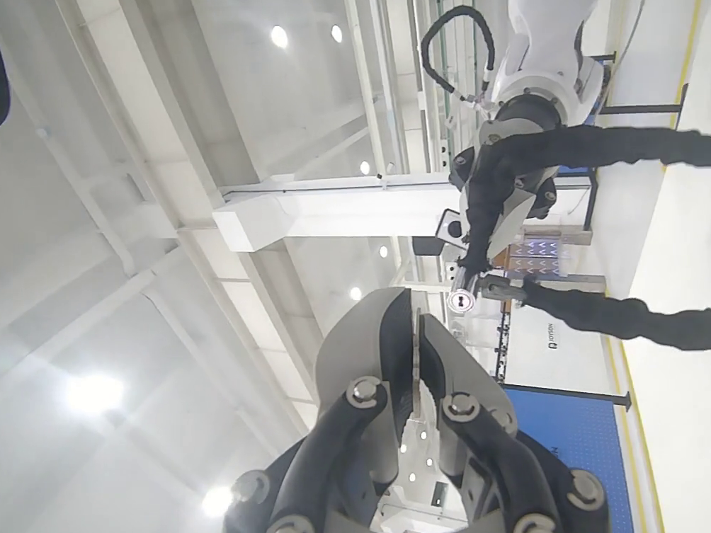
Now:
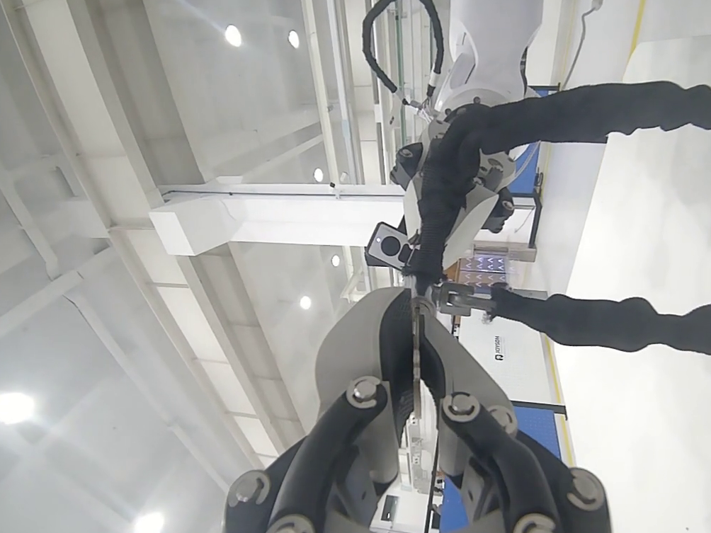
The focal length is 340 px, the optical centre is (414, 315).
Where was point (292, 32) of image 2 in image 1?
[335, 27]
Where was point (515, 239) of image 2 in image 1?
[569, 222]
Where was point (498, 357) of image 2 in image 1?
[552, 345]
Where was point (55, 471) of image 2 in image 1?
[137, 450]
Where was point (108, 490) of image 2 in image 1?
[183, 467]
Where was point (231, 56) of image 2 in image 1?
[279, 56]
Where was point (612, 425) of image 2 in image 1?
[694, 416]
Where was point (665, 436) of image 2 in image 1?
out of view
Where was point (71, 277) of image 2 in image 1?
[146, 275]
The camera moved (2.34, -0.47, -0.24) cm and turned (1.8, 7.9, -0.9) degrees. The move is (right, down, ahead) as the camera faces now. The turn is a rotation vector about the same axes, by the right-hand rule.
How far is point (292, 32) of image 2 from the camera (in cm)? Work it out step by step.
Match in image 1: (335, 27)
Lens distortion: too large to triangulate
Depth ≈ 419.1 cm
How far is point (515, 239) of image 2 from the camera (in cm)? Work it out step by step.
Match in image 1: (569, 222)
Lens distortion: small
Corrected for the turn = (569, 222) rotated by (-1.8, -7.9, 0.9) degrees = (516, 240)
Parallax in x = 516 - 515 = 1 px, too small to triangulate
Depth ≈ 427.8 cm
